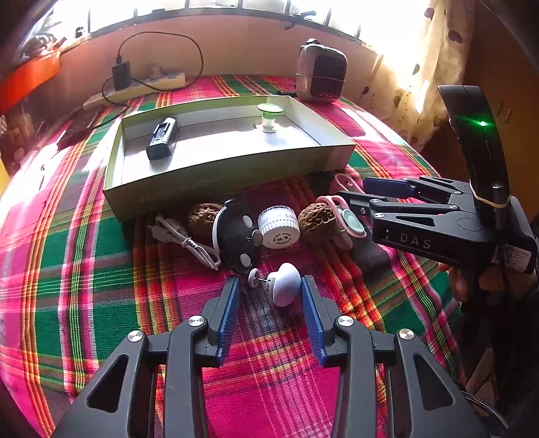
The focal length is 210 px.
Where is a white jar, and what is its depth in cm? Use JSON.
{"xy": [280, 225], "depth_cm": 13.1}
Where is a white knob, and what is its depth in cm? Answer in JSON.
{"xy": [286, 285], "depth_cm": 11.2}
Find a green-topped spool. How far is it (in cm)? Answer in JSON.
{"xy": [270, 116], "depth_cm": 24.1}
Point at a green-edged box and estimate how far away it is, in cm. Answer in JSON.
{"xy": [229, 175], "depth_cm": 16.2}
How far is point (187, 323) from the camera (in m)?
0.074
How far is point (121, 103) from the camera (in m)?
0.300
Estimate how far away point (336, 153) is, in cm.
20.0
